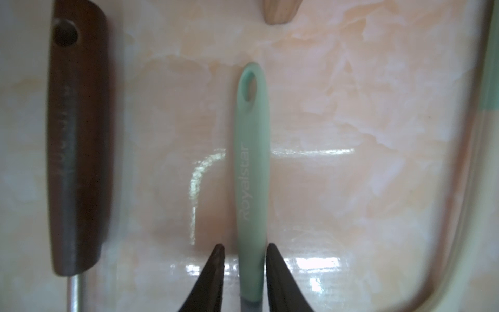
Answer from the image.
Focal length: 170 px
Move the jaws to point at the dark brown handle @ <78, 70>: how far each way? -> 7.3 cm to the left; 8.3 cm up
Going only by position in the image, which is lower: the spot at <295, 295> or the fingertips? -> the spot at <295, 295>
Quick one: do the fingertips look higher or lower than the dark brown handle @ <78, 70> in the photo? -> lower
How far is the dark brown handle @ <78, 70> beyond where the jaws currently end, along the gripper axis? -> roughly 2.1 cm
